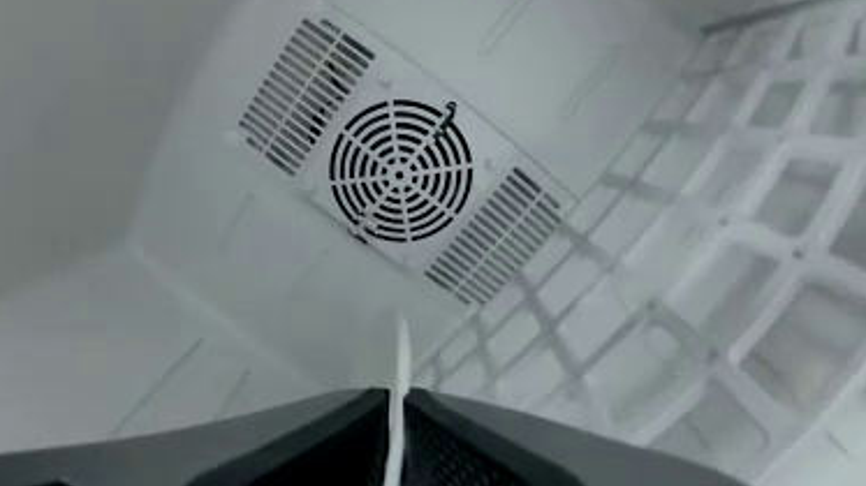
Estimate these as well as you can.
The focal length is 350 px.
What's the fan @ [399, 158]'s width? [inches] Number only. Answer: 3.3
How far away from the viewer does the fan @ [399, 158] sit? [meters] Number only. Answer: 0.199
